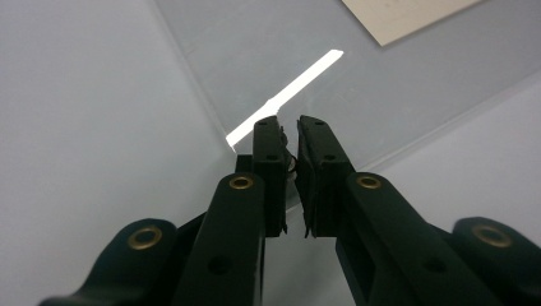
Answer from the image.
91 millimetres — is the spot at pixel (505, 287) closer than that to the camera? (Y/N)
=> Y.
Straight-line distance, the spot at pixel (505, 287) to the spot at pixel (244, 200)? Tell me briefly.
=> That's roughly 55 millimetres.
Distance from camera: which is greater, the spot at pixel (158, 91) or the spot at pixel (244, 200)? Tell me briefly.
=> The spot at pixel (158, 91) is the farther one.
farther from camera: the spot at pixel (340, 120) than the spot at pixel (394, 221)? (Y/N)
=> Y.
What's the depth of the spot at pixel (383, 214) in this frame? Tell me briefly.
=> The depth is 63 millimetres.
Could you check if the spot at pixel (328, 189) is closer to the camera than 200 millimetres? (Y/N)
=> Y.
